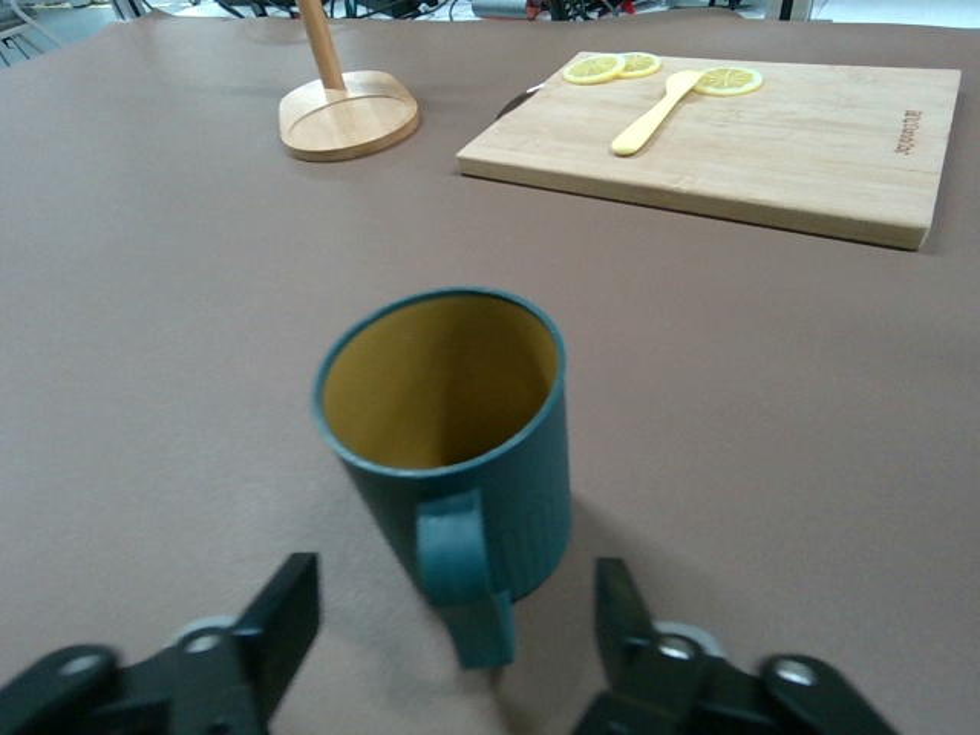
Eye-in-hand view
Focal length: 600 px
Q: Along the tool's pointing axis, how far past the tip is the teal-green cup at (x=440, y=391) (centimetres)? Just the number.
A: 9.1
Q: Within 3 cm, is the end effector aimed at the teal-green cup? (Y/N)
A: N.
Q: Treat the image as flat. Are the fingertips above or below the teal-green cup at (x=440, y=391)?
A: Below.
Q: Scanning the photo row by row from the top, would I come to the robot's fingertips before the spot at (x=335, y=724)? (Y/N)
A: Y.
